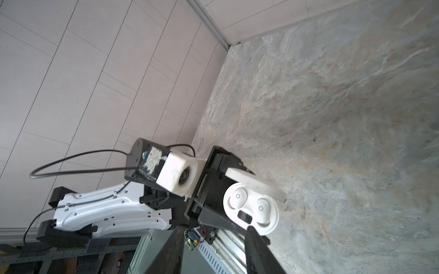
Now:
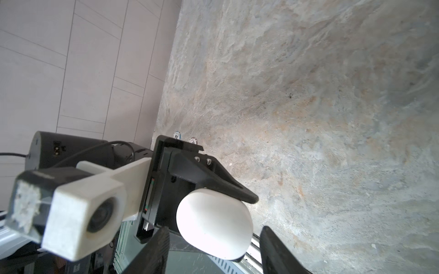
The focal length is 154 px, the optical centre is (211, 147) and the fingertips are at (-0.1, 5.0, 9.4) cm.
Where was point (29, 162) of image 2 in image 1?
[130, 157]
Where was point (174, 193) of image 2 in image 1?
[218, 188]
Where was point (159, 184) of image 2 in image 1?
[210, 178]
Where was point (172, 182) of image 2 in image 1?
[219, 179]
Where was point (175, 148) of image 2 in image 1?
[225, 154]
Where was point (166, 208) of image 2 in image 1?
[211, 198]
